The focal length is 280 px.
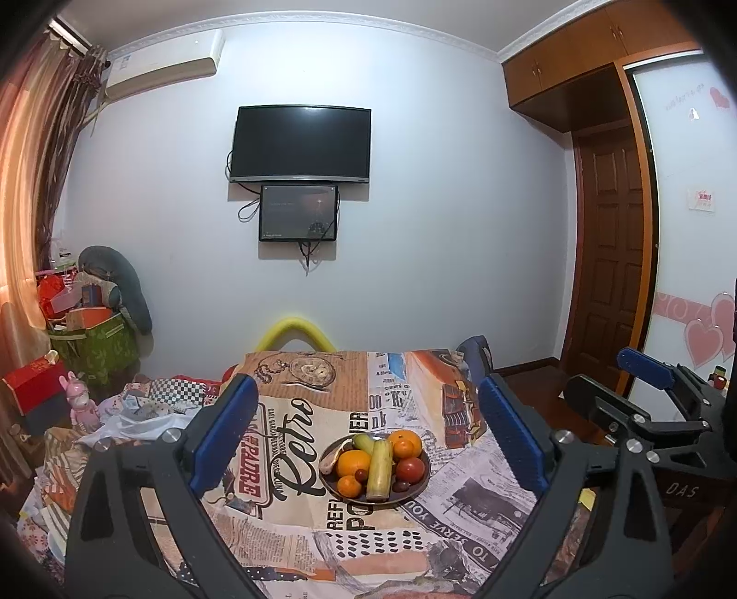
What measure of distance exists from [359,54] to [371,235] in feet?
3.913

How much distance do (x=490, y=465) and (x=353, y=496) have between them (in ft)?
0.849

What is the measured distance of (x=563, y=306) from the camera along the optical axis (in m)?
1.980

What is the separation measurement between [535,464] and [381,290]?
1.528 metres

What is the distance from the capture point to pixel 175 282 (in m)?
1.294

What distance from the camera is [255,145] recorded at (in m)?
1.211

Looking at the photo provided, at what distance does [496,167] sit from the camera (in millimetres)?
1619

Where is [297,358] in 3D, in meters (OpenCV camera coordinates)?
(-0.205, 0.176, 0.784)

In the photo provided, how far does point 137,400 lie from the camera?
0.524 m

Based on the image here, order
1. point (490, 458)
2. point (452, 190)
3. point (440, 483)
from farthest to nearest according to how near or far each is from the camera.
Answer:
point (452, 190)
point (490, 458)
point (440, 483)

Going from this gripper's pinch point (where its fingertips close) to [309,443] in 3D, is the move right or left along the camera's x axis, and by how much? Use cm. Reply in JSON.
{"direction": "left", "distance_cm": 11.7}

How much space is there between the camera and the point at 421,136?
1.470 meters

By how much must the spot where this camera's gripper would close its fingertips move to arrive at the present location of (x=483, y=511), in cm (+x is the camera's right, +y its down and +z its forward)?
(18.1, 30.3, 19.4)

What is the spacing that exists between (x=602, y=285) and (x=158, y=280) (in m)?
2.938

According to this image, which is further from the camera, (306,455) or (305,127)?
(305,127)

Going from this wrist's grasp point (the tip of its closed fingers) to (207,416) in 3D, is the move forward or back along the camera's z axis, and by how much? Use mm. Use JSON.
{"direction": "back", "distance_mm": 46}

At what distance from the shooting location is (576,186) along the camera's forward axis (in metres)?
1.717

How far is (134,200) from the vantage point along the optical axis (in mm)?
1135

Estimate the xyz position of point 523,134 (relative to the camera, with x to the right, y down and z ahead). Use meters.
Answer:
(1.151, -1.212, 1.624)

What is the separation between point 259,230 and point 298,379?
908 millimetres

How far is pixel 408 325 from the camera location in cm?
166.9

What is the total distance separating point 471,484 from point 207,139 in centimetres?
179.0

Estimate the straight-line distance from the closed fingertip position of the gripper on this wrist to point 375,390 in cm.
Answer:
62.0

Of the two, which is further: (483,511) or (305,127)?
(305,127)

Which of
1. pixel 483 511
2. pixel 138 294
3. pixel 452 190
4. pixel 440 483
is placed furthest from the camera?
pixel 452 190

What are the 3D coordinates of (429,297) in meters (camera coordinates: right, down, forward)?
(0.356, 0.001, 1.666)

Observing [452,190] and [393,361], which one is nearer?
[393,361]
